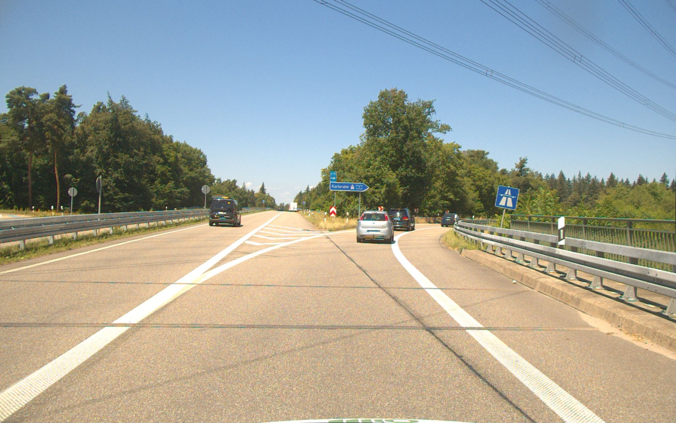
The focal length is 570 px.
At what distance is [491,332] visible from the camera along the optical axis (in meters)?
7.28

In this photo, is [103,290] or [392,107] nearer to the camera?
[103,290]

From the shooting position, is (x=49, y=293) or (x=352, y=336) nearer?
(x=352, y=336)

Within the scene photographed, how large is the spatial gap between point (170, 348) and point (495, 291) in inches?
276

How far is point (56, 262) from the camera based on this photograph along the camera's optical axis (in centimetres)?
1429

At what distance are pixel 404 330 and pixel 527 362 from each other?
1827 millimetres

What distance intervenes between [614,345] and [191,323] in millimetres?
5212

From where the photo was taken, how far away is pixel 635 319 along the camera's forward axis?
24.7ft

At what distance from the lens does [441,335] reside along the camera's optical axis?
280 inches

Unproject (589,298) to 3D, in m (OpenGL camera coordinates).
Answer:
(3.98, -1.39, -9.19)

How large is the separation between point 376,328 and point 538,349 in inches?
79.4

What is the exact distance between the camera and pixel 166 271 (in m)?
13.0

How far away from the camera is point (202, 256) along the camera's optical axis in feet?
55.0

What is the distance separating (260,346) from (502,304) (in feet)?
16.0

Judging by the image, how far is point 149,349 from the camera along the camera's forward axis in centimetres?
600

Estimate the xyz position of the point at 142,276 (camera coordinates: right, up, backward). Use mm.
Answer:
(-4290, -1388, -12100)

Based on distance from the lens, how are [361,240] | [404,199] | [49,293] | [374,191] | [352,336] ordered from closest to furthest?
[352,336]
[49,293]
[361,240]
[374,191]
[404,199]

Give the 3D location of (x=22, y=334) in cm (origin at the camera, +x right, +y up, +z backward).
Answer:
(-377, -141, -667)

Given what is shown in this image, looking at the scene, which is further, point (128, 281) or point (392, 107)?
point (392, 107)

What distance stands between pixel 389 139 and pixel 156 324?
69021 mm

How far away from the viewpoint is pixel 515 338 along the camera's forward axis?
6953 mm

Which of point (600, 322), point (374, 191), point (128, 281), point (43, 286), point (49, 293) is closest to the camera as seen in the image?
point (600, 322)

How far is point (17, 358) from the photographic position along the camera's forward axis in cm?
563
